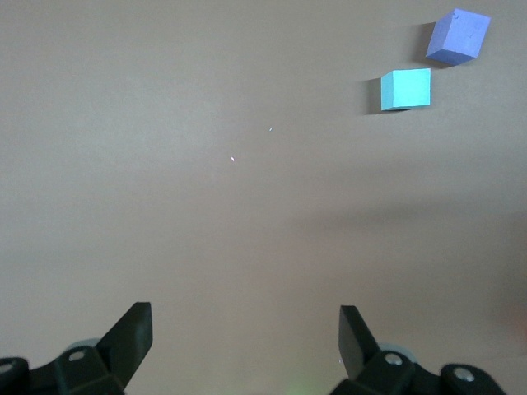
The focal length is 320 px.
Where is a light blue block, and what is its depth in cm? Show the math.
Location: (405, 88)
Opposite edges: (405, 70), (406, 108)
Span in pixels = √((406 − 405)² + (108 − 70)²) = 38 px
Real span ≈ 6.2 cm
Distance = focal length × real span / span in pixels = 320 × 6.2 / 38 = 52.2 cm
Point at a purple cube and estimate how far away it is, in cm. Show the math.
Location: (456, 41)
Opposite edges: (434, 30), (481, 44)
Span in pixels = √((481 − 434)² + (44 − 30)²) = 49 px
Real span ≈ 7.8 cm
Distance = focal length × real span / span in pixels = 320 × 7.8 / 49 = 50.9 cm
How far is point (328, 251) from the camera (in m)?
0.635
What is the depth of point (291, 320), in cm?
66.2
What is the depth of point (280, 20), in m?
0.559
